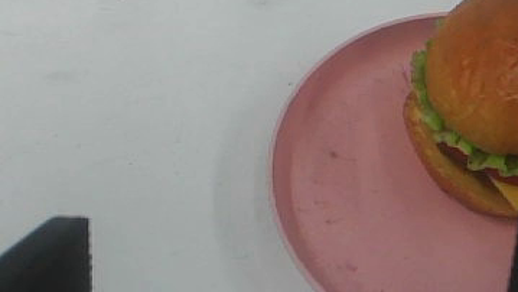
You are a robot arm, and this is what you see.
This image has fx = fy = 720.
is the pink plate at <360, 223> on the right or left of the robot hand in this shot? right
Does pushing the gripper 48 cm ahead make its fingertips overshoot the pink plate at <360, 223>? yes
